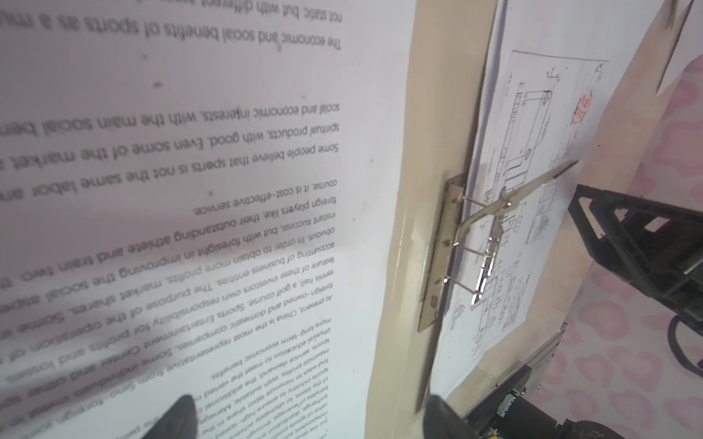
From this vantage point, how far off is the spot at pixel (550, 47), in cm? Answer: Roughly 20.7 centimetres.
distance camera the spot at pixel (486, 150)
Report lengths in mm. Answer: Roughly 192 millimetres.
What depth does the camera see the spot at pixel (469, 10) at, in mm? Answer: Roughly 145 millimetres.
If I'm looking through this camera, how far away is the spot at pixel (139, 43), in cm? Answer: Roughly 6.6 centimetres.
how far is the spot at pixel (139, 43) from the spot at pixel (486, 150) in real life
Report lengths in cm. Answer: Roughly 17.7 centimetres.
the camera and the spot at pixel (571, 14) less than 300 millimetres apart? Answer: Yes.
